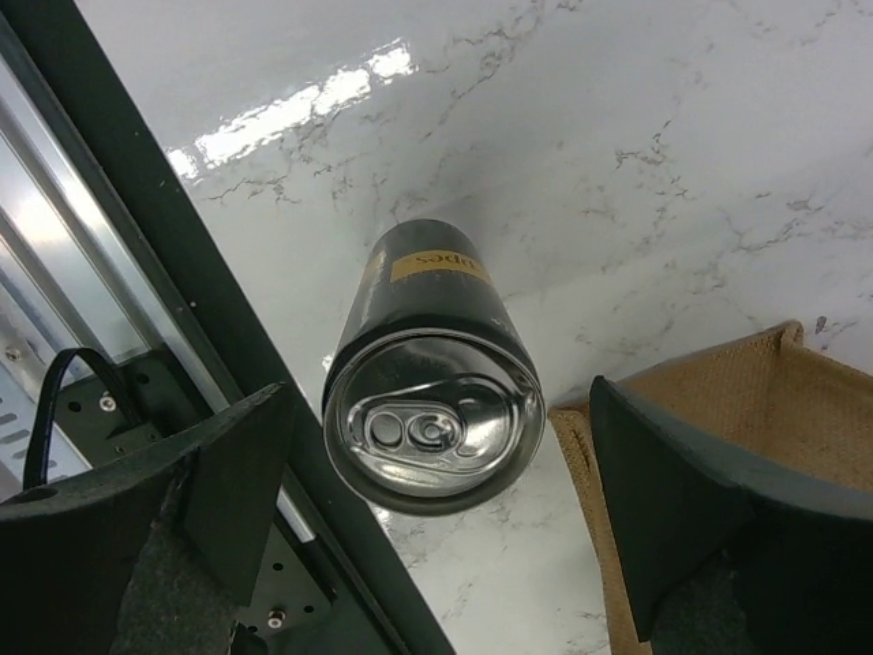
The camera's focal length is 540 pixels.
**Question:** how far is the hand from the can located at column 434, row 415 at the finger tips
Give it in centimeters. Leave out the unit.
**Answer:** 2.1

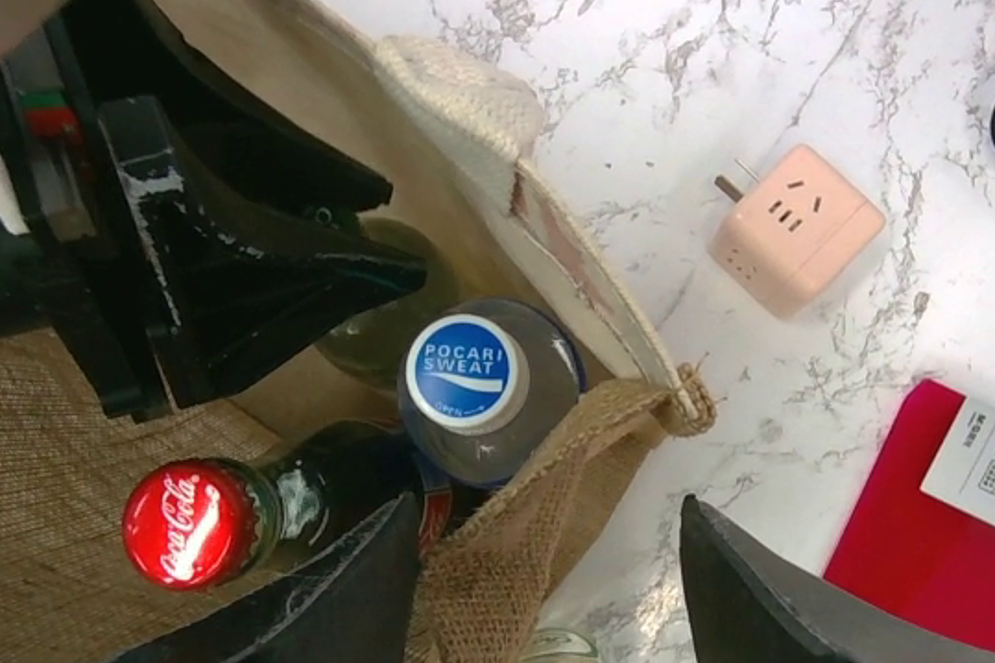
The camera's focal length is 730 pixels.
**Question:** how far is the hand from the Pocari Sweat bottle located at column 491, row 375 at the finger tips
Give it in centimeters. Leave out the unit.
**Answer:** 4.8

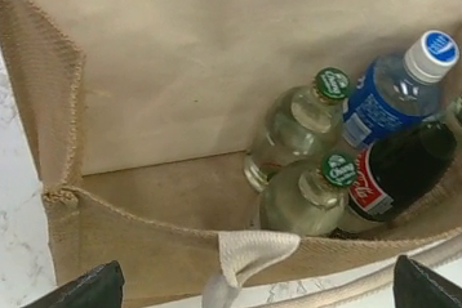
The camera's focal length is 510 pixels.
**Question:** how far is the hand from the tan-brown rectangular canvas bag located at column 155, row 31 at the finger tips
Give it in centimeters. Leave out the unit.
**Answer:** 23.7

